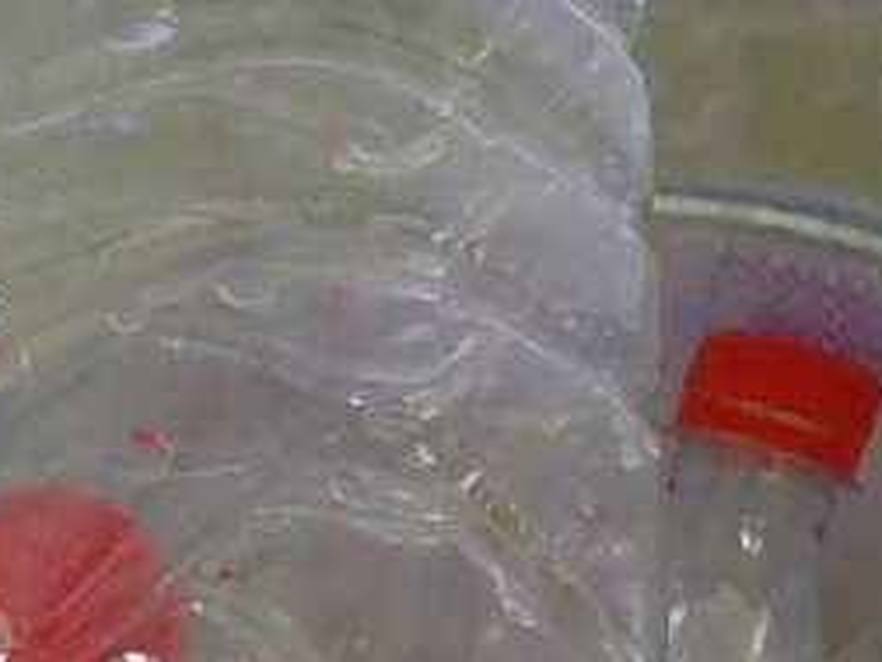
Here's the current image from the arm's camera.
If every pixel's y is replaced by the image height minus y, which side of the bottle near (239, 99) does the red cap near (785, 397) land on, left or right?
Answer: Right
If the column index for the bottle near (239, 99) were accidentally copied from the red cap near (785, 397), would it be too large or too small, with columns numbered left to right?
Answer: Too large
